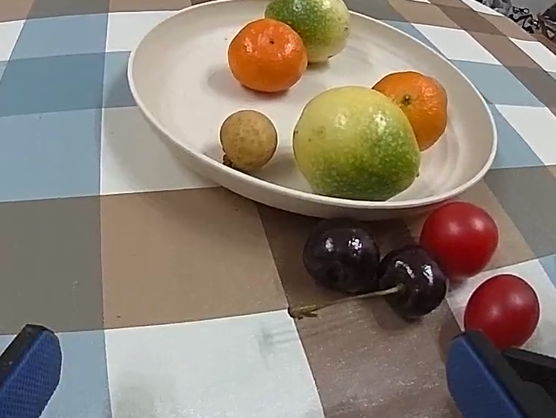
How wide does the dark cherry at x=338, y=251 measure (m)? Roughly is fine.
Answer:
0.03 metres
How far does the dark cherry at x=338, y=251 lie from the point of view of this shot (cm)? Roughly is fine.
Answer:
17 centimetres
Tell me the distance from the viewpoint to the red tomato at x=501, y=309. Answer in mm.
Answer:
144 millimetres
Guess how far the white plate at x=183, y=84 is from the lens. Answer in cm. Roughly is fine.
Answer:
26 centimetres
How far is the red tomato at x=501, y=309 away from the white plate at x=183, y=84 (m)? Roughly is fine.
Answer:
0.21 metres
